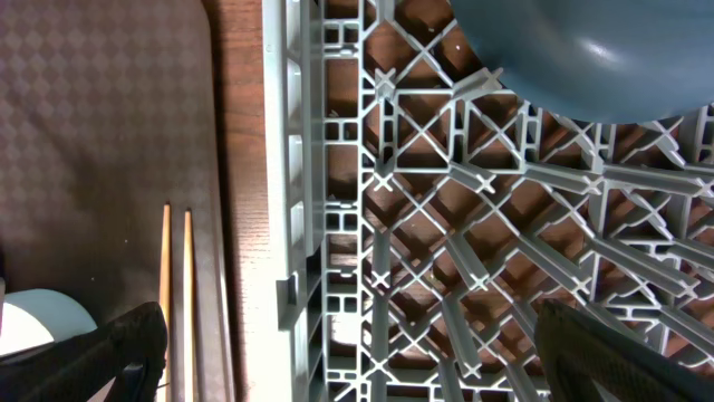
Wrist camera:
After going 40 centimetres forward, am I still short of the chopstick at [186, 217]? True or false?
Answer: false
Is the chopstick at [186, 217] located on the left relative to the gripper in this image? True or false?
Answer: true
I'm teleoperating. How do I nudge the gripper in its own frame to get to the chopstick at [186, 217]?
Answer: left: 13.8 centimetres; down: 6.6 centimetres; forward: 19.1 centimetres
